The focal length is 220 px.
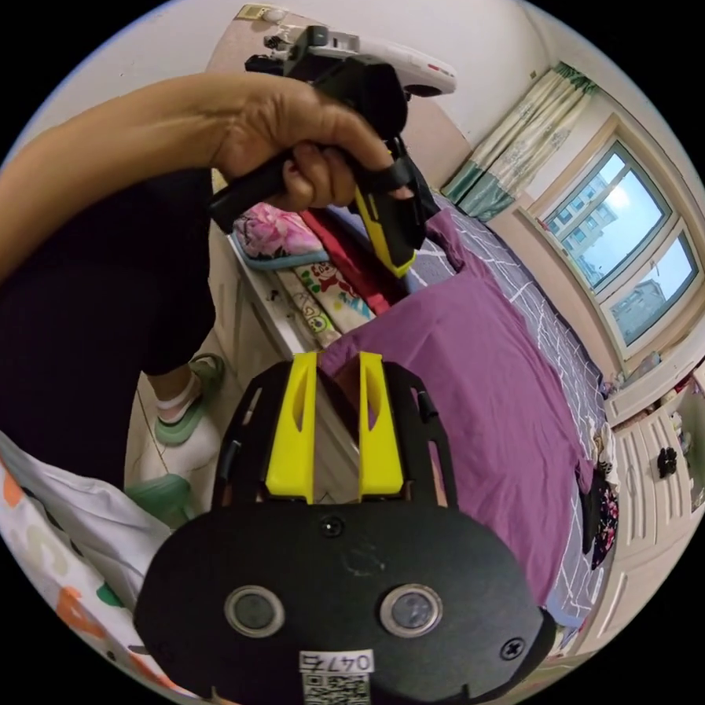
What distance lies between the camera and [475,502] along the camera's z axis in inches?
6.91

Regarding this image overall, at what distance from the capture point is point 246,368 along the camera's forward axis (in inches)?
19.41

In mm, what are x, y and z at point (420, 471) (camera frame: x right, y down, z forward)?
(22, 38, 63)

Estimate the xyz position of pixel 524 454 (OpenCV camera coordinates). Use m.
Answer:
(0.254, 0.146, 0.248)

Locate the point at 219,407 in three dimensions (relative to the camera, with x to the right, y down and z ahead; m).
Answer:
(-0.404, 0.166, 0.589)

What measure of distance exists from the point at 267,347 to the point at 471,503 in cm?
32.3

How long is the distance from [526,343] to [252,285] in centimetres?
65.0

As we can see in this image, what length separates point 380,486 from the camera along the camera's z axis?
0.195ft

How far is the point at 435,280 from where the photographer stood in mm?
367

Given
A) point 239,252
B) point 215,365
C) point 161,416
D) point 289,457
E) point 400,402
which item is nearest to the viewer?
point 289,457

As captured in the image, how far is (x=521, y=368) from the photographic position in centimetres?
39.5

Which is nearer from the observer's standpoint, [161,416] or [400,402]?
[400,402]

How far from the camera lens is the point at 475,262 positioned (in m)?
0.556

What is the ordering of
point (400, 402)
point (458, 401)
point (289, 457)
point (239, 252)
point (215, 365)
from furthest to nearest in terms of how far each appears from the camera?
point (215, 365), point (239, 252), point (458, 401), point (400, 402), point (289, 457)

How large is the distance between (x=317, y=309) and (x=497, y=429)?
0.261 metres

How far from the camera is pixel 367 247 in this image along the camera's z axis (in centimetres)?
27.8

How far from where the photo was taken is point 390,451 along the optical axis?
0.070m

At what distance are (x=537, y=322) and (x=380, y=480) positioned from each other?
3.671 ft

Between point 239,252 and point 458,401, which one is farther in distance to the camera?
point 239,252

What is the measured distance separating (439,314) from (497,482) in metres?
0.217

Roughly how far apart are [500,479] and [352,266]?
0.301 metres

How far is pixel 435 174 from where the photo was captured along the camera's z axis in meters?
1.412
